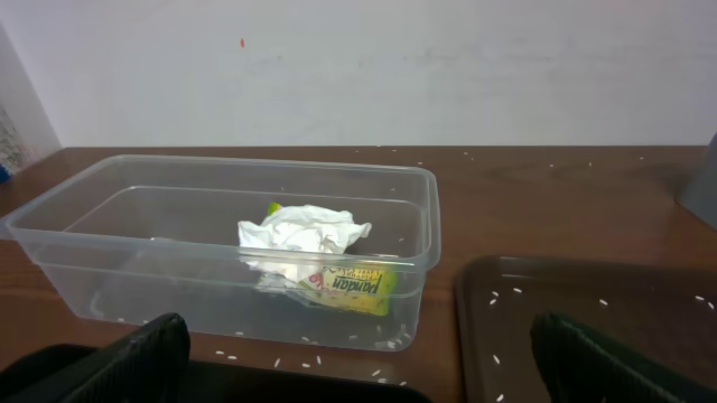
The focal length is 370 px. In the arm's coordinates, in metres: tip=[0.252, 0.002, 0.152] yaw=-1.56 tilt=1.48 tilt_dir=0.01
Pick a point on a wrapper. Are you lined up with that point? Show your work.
Wrapper: pixel (353, 284)
Going straight down, the gripper lands: below the image
Offset right in the image ~ -0.005 m
Offset up in the image ~ 0.109 m
Image right, in the arm's axes = (cos(yaw), sin(yaw)) = (cos(-1.56), sin(-1.56)) = (0.011, -1.000)
Image up, in the arm's axes = (-sin(yaw), cos(yaw)) = (1.000, 0.011)
Move = offset right * image right + offset up * image up = -0.005 * (0.011, -1.000) + 0.109 * (1.000, 0.011) = (0.109, 0.006) m
New position = tip + move = (0.252, 0.002) + (0.109, 0.006) = (0.361, 0.008) m
Distance to move = sqrt(0.109**2 + 0.006**2) = 0.109 m
Lined up (within 0.02 m)? 0.109 >= 0.02, so no
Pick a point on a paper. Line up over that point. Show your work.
Paper: pixel (299, 234)
Going straight down, the gripper lands: below the image
Offset right in the image ~ -0.054 m
Offset up in the image ~ 0.195 m
Image right, in the arm's axes = (cos(yaw), sin(yaw)) = (cos(-1.56), sin(-1.56)) = (0.011, -1.000)
Image up, in the arm's axes = (-sin(yaw), cos(yaw)) = (1.000, 0.011)
Move = offset right * image right + offset up * image up = -0.054 * (0.011, -1.000) + 0.195 * (1.000, 0.011) = (0.194, 0.056) m
New position = tip + move = (0.252, 0.002) + (0.194, 0.056) = (0.446, 0.058) m
Distance to move = sqrt(0.194**2 + 0.056**2) = 0.202 m
Already lined up (within 0.02 m)? 0.202 >= 0.02, so no
